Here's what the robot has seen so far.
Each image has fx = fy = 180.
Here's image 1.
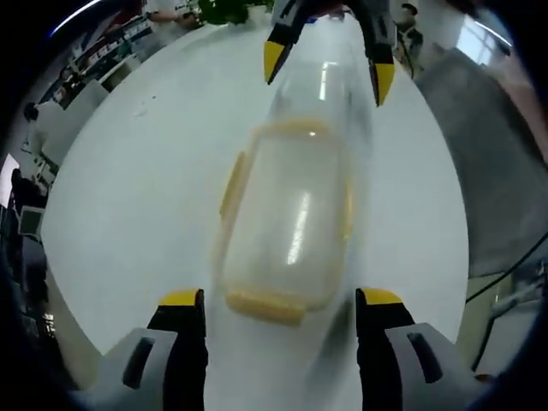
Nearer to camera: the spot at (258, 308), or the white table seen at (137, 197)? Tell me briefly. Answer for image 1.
Looks like the spot at (258, 308).

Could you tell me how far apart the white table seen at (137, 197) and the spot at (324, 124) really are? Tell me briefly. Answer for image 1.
About 257mm.

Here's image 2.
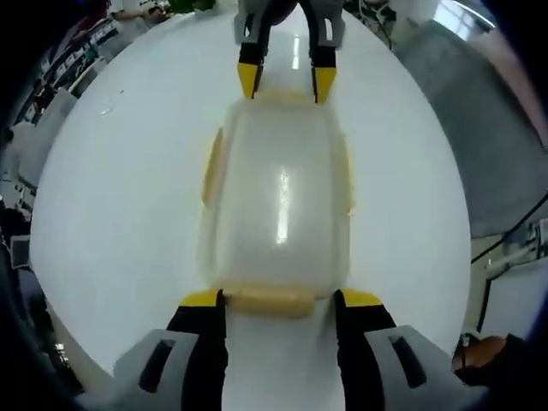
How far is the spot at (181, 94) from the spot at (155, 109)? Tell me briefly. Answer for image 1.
It comes to 60mm.

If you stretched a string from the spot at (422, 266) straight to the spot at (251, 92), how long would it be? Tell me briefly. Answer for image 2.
Around 236mm, point to point.

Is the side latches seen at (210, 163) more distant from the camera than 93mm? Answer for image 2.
Yep.

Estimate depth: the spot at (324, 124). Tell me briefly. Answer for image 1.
204mm.

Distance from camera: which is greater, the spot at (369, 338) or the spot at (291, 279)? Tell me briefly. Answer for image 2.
That would be the spot at (291, 279).

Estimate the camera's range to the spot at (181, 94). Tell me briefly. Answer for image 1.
Close to 265mm.

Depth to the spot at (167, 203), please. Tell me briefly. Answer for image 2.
That's 140mm.

